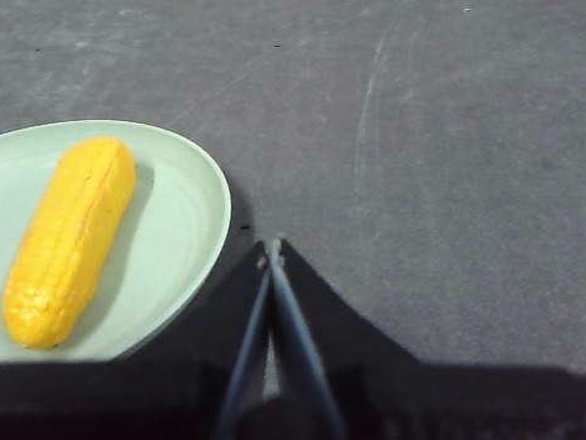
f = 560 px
Input: So the gripper opens to 70 mm. Is the corn too wide for it? Return a boolean.
Output: False
Input: left or right: which way should the corn move to be centred horizontally in the shot?
Output: Right
